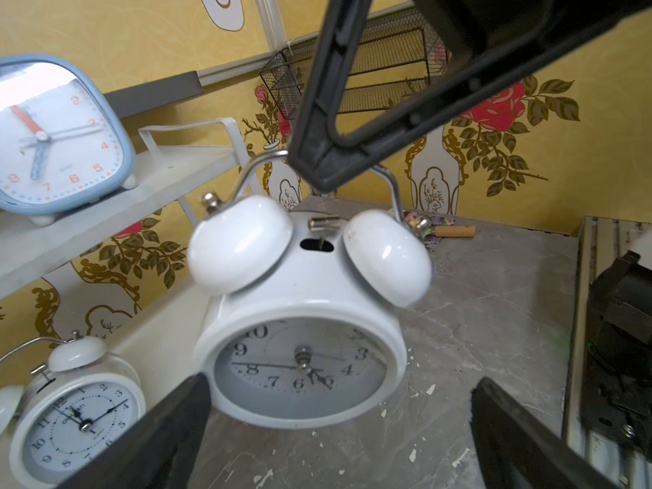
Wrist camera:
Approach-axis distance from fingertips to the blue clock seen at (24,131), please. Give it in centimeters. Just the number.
13.3
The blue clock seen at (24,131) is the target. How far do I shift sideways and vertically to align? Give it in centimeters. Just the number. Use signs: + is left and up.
(20.9, 6.4)
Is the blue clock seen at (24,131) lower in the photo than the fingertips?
no
